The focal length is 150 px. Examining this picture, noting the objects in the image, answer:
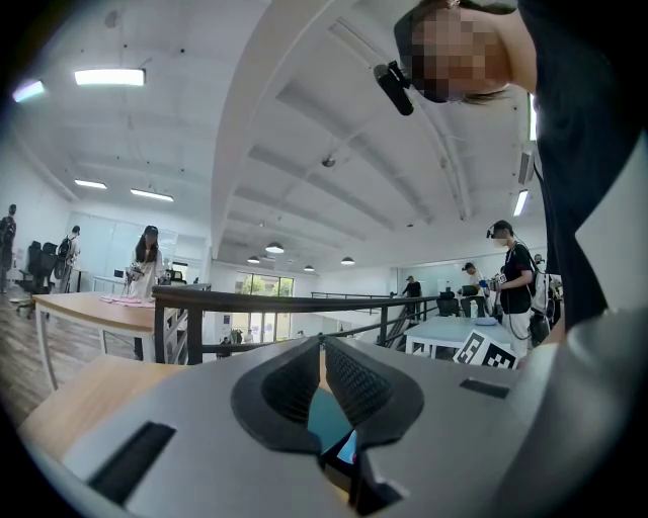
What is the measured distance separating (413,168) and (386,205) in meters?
1.788

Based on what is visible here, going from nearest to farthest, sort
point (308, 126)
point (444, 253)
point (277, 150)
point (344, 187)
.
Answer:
point (308, 126) < point (277, 150) < point (344, 187) < point (444, 253)

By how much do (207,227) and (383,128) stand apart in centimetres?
546.3

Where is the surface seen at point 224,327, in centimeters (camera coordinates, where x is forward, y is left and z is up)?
(653.7, 495.4, -332.2)

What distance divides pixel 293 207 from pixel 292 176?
1.484 metres

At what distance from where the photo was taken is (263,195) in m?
4.294

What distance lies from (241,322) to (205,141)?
7.571 meters

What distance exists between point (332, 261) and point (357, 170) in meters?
4.723

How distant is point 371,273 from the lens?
261.91 inches

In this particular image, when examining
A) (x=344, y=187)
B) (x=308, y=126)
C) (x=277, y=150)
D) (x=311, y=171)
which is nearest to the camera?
(x=308, y=126)

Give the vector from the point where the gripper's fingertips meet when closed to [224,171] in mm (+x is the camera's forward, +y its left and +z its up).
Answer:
(1258, 1095, 1040)

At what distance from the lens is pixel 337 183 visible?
3.800 meters

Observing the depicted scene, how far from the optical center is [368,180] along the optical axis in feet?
11.698

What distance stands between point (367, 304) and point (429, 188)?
160.56 inches

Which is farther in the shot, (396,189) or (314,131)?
(396,189)

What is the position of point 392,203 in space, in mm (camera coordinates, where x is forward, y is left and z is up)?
(4423, -2172, 1809)

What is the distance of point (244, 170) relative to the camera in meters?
3.205

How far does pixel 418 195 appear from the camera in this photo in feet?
12.357

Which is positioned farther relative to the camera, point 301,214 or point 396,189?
point 301,214

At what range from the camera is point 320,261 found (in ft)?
25.099

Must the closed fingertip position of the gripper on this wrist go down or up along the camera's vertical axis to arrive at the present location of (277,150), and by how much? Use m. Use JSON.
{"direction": "up", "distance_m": 2.400}

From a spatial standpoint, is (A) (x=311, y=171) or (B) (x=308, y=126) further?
(A) (x=311, y=171)

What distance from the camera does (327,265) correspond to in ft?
24.268

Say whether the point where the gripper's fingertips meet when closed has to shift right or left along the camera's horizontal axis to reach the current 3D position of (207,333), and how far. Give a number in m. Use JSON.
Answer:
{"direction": "left", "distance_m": 2.292}

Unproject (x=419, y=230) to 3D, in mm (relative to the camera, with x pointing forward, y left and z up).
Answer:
(5402, -3795, 1223)

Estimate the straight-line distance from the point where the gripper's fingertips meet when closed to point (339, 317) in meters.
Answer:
7.264

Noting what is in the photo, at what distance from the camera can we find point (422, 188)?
135.03 inches
